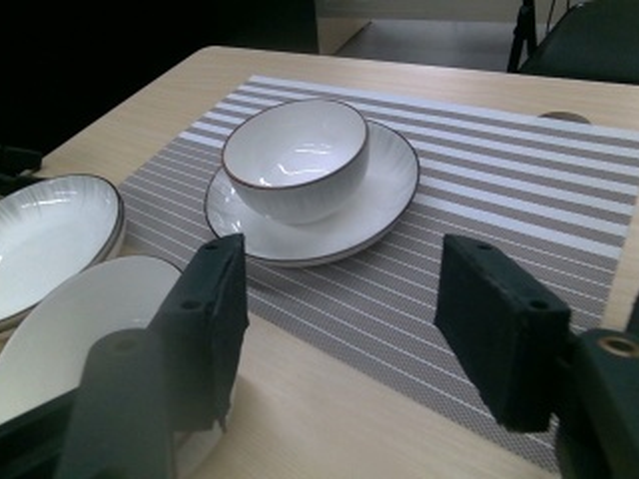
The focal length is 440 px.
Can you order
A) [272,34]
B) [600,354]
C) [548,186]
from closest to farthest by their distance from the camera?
[600,354], [548,186], [272,34]

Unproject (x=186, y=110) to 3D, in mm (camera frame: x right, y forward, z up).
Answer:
(-175, 562, 169)

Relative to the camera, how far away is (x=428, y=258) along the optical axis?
325mm

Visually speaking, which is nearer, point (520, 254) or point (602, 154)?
point (520, 254)

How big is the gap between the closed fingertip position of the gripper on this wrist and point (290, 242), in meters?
0.241

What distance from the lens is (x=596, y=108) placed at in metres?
0.409

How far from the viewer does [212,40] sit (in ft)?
5.307

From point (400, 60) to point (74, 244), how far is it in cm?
182.0

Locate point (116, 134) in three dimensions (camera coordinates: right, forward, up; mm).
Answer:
(-264, 554, 137)

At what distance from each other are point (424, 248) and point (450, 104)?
202mm

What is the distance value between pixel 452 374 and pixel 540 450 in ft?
0.187

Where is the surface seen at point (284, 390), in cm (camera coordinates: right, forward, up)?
(-2.2, 27.5, -9.6)

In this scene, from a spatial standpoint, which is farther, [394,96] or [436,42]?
[436,42]

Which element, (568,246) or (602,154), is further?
(602,154)

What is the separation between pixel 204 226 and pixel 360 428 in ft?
0.752

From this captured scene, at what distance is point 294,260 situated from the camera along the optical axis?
0.999 feet

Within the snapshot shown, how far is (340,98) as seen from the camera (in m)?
0.506

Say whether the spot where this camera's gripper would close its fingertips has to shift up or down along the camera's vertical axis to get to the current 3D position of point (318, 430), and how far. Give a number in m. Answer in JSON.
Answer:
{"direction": "down", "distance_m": 0.106}

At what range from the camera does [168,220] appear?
1.353 ft

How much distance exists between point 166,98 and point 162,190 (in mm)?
215

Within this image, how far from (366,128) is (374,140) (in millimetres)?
79

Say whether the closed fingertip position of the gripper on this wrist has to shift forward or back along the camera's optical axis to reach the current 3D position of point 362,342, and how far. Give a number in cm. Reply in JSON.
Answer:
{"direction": "forward", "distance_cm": 17.5}

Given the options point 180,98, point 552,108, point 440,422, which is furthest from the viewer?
point 180,98

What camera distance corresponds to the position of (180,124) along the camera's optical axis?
538 millimetres

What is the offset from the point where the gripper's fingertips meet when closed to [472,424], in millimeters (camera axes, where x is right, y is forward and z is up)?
(79, 129, -96)

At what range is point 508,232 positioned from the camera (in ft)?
1.076

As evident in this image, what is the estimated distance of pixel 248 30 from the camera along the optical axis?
1543mm
